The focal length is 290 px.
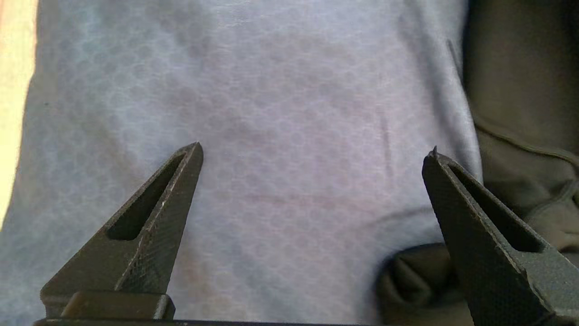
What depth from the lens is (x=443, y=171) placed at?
10.2 cm

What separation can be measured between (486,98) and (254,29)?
147 mm

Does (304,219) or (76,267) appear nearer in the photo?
(76,267)

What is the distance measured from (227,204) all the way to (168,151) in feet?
0.11

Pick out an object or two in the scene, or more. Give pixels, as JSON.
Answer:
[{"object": "garment", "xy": [520, 90]}]

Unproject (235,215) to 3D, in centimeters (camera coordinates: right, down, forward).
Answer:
(-2.2, 2.4, 13.1)

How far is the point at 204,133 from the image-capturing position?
0.13m

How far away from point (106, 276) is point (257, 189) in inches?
2.94

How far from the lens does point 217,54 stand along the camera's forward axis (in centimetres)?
13.3

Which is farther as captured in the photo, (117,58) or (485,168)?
(485,168)

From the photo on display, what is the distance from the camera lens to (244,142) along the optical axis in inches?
5.30

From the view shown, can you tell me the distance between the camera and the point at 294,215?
13.6cm

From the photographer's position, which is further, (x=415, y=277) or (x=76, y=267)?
(x=415, y=277)

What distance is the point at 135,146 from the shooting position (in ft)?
0.41

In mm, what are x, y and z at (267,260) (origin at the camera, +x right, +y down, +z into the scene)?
(-9, 44, 131)

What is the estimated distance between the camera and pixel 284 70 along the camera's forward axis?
0.14 metres

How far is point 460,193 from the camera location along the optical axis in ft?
0.30

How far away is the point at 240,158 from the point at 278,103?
0.03 metres
